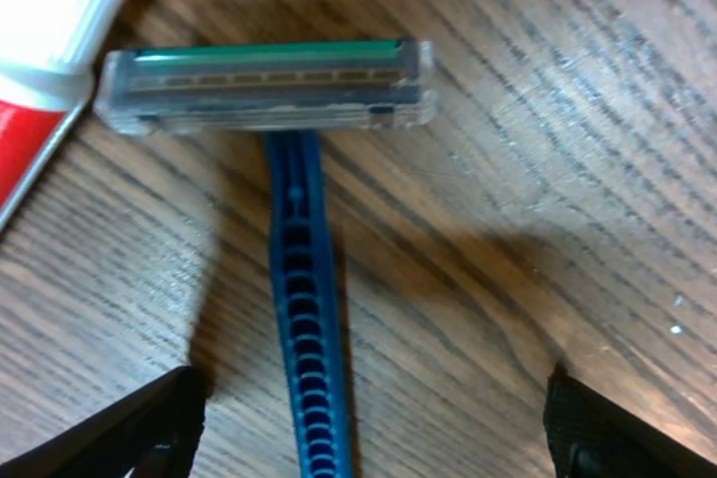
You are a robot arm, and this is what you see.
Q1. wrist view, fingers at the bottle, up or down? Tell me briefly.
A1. Shift up, then it points at the bottle.

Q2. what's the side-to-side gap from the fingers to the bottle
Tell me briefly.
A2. Just about 1.7 inches to the left.

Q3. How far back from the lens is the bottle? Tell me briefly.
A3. That's 2.1 inches.

